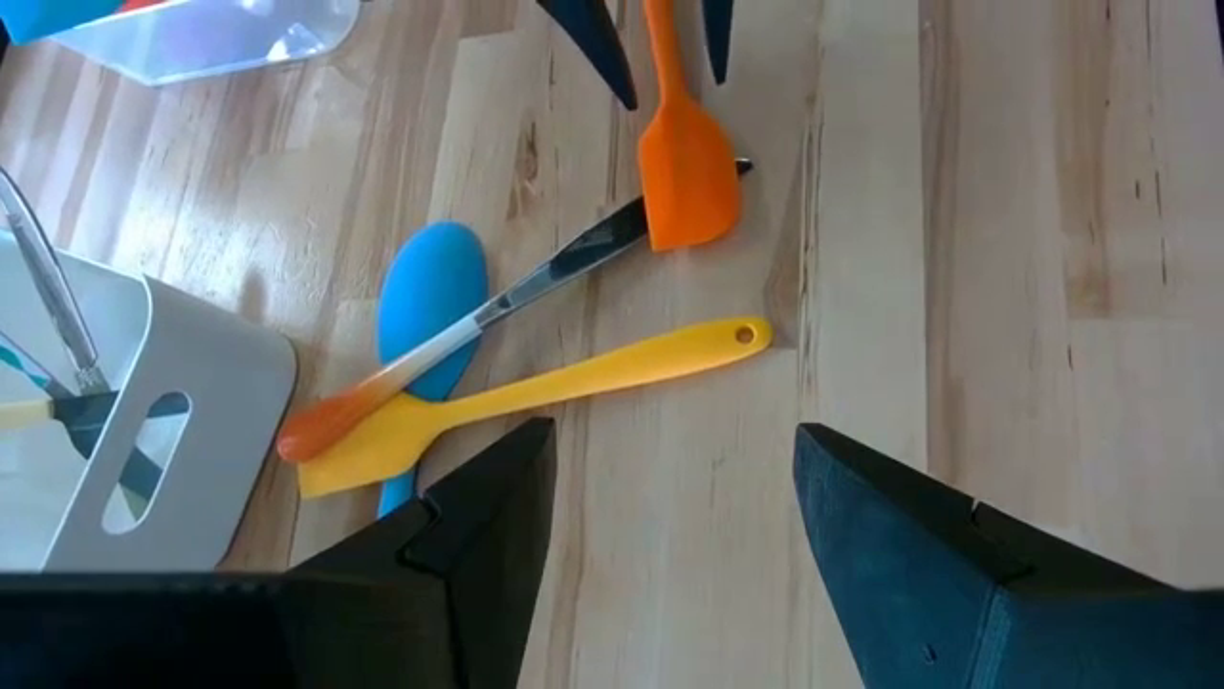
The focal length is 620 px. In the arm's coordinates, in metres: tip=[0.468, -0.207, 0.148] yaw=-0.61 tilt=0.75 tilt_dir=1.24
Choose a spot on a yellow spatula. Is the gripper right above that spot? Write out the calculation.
Yellow spatula: pixel (375, 452)
Going straight down, the gripper lands at: (734, 524)
Offset right in the picture ≈ -0.146 m
Offset up in the picture ≈ 0.031 m
Picture right, in the arm's axes = (cos(yaw), sin(yaw)) = (cos(-0.61), sin(-0.61)) = (0.820, -0.573)
Picture up, in the arm's axes = (-sin(yaw), cos(yaw)) = (0.573, 0.820)
Move = offset right * picture right + offset up * picture up = -0.146 * (0.820, -0.573) + 0.031 * (0.573, 0.820) = (-0.102, 0.109) m
New position = tip + move = (0.468, -0.207) + (-0.102, 0.109) = (0.366, -0.098) m
Length of the move = sqrt((-0.102)^2 + 0.109^2) = 0.149 m
Lined up (within 0.02 m)? 0.149 >= 0.02, so no
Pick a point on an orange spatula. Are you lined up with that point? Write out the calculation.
Orange spatula: pixel (685, 159)
Going straight down, the gripper lands at: (734, 524)
Offset right in the picture ≈ -0.007 m
Offset up in the picture ≈ 0.139 m
Picture right, in the arm's axes = (cos(yaw), sin(yaw)) = (cos(-0.61), sin(-0.61)) = (0.820, -0.573)
Picture up, in the arm's axes = (-sin(yaw), cos(yaw)) = (0.573, 0.820)
Move = offset right * picture right + offset up * picture up = -0.007 * (0.820, -0.573) + 0.139 * (0.573, 0.820) = (0.074, 0.118) m
New position = tip + move = (0.468, -0.207) + (0.074, 0.118) = (0.542, -0.089) m
Length of the move = sqrt(0.074^2 + 0.118^2) = 0.139 m
Lined up (within 0.02 m)? 0.139 >= 0.02, so no
